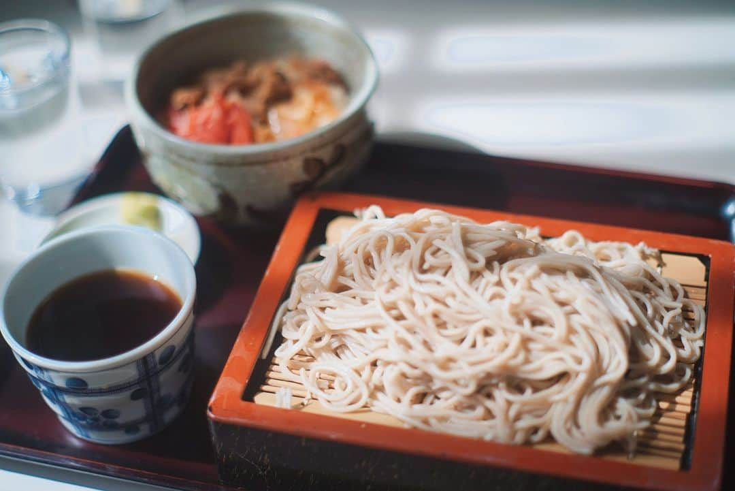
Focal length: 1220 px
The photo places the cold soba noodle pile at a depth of 49.0 cm.
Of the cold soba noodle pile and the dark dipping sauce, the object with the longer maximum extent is the cold soba noodle pile.
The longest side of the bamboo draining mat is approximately 17.5 cm.
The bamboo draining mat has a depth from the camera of 47.3 cm.
